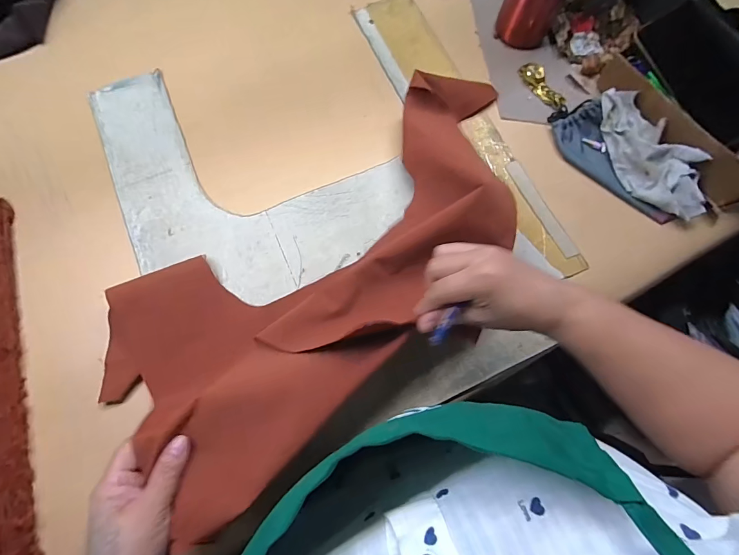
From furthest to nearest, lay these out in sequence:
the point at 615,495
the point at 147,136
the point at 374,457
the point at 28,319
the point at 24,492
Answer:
the point at 147,136
the point at 28,319
the point at 24,492
the point at 374,457
the point at 615,495

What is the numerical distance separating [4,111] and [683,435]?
780 millimetres

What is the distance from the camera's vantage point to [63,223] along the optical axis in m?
0.41

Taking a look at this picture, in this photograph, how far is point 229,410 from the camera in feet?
0.98

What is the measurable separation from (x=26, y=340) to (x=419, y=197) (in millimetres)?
441

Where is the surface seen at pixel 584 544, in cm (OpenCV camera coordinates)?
(9.6, 11.9, 17.3)

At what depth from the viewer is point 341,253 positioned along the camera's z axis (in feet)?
1.38

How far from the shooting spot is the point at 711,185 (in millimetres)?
438

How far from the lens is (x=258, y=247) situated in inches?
16.40

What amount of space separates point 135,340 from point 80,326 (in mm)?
69

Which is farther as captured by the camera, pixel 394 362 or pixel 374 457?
pixel 394 362

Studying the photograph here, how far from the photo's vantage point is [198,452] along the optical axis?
0.972 ft

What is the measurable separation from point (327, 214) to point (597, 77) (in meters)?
0.42

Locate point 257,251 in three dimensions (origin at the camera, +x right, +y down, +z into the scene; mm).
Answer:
(-129, -31, 416)

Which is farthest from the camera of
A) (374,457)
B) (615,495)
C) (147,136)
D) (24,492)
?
(147,136)

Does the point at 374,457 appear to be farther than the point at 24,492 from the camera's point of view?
No

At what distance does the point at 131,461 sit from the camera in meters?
0.28

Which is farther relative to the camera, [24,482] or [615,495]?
[24,482]

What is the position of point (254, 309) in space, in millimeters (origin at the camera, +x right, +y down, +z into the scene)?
(-125, 33, 393)

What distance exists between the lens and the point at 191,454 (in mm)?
295

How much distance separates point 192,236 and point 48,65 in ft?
1.08

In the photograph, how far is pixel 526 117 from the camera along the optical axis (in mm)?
486

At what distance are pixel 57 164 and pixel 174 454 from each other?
0.38 metres
